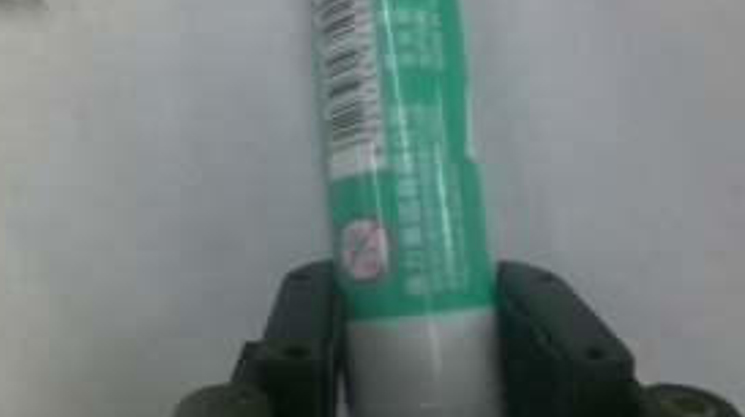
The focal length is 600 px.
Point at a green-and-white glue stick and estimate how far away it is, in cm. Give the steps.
Position in the image: (410, 263)
Endpoints: (330, 223), (483, 209)
Size in pixels = sqrt((483 - 330)^2 + (223 - 209)^2) = 154 px
Physical size ≈ 2.0 cm
Distance = focal length * physical size / size in pixels = 600 * 2.0 / 154 = 7.8 cm
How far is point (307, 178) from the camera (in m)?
0.112
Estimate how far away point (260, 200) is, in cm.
11.2
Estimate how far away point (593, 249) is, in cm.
11.1
